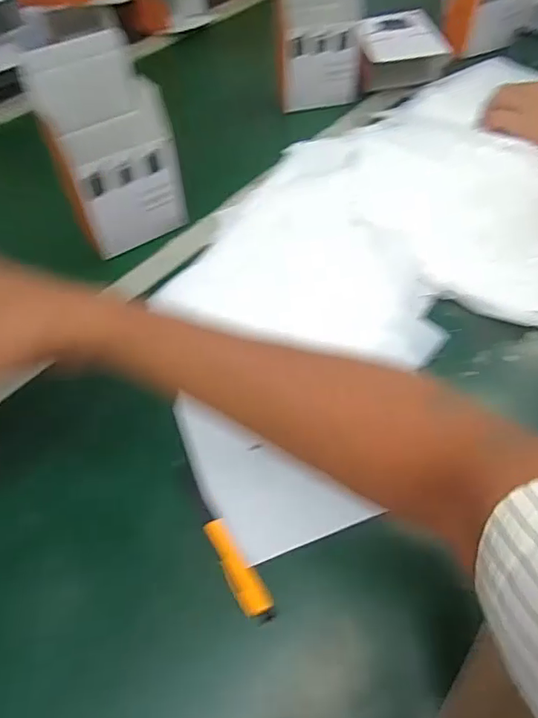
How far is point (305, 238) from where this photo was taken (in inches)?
20.22

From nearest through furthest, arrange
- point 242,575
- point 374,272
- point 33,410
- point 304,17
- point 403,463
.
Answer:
point 403,463, point 242,575, point 33,410, point 374,272, point 304,17

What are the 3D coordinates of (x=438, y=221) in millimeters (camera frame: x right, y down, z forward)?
(173, -140, 513)

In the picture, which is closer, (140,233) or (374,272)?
(374,272)

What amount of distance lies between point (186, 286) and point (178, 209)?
120 mm

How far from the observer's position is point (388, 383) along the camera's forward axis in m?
0.242

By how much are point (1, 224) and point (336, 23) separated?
0.581 m

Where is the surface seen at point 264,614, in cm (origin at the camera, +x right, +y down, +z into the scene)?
(-0.3, 16.4, 32.3)

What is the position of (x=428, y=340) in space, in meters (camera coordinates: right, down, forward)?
(0.138, -0.016, 0.435)

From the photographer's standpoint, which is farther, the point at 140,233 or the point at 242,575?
the point at 140,233

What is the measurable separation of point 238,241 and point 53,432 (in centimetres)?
26.4

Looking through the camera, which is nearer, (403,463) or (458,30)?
(403,463)

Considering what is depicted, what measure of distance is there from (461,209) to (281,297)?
21.1 cm

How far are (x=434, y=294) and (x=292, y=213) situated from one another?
0.169 meters

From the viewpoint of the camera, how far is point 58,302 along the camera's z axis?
24.5 cm

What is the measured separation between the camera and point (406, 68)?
706 mm

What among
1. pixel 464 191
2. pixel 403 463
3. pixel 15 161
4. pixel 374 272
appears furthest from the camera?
pixel 15 161

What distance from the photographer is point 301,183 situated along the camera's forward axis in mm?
553

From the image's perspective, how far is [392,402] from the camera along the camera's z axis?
0.241m

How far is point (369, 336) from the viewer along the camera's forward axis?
45.5 cm

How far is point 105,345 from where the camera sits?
265 millimetres

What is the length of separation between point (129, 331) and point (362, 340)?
24.8 cm

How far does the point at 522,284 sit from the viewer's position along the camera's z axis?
48.8 cm
